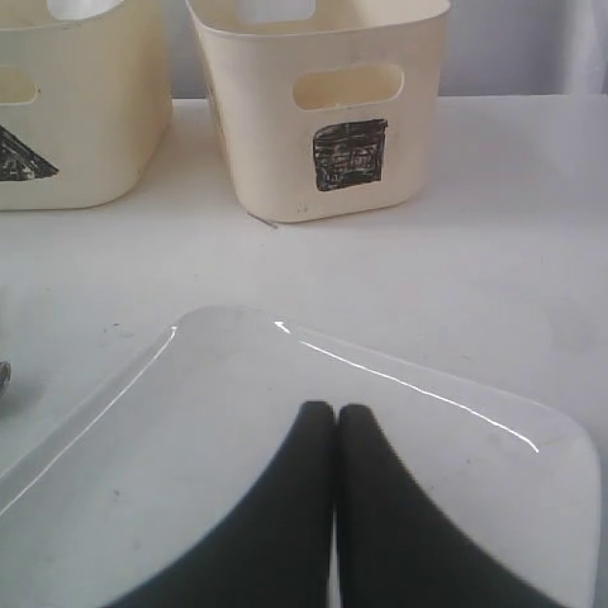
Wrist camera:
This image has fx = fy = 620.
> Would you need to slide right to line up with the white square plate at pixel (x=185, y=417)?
no
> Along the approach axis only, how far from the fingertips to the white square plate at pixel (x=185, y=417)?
19.9 centimetres
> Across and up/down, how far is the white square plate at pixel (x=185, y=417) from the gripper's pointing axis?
left by 8.2 centimetres and down by 12.0 centimetres
